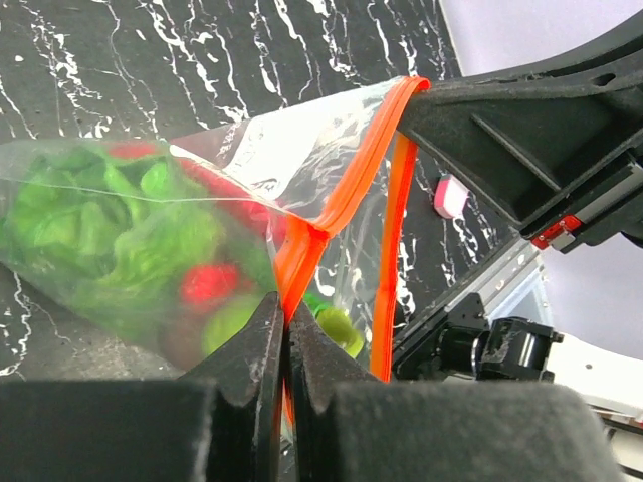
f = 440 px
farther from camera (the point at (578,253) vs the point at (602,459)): The point at (578,253).
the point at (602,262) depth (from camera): 710 millimeters.
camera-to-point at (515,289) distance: 736 millimeters.
